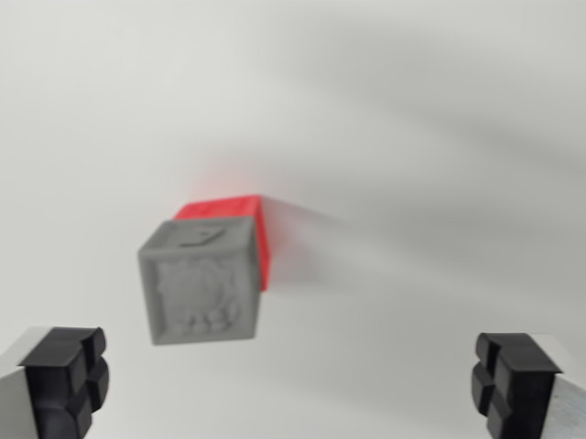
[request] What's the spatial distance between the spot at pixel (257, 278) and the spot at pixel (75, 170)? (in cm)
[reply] around 15.7 centimeters
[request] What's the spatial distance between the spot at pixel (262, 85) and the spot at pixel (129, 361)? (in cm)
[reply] around 23.5 centimeters
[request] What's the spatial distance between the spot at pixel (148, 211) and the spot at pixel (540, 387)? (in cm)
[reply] around 28.5 centimeters
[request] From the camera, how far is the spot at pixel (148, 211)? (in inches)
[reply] around 13.0 inches
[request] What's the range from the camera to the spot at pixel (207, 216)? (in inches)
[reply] around 11.6 inches
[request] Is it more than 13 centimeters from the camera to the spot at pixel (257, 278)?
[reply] yes
